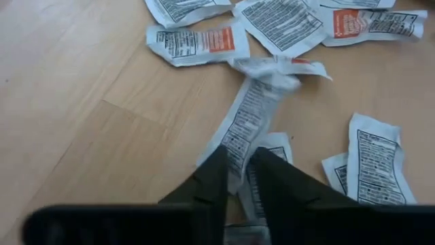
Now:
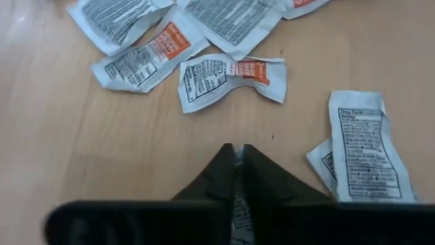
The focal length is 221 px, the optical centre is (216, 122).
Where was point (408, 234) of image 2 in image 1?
on the gripper
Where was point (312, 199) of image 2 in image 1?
on the gripper
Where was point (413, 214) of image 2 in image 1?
on the gripper
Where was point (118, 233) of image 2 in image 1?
on the gripper
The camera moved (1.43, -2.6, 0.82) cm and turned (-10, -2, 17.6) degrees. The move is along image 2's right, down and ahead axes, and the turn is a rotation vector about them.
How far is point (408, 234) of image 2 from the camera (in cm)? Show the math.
Match in image 1: it moves with the camera, so can't triangulate
Depth ≈ 3.5 cm
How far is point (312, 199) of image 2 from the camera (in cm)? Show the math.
Match in image 1: it moves with the camera, so can't triangulate
Depth ≈ 5.8 cm
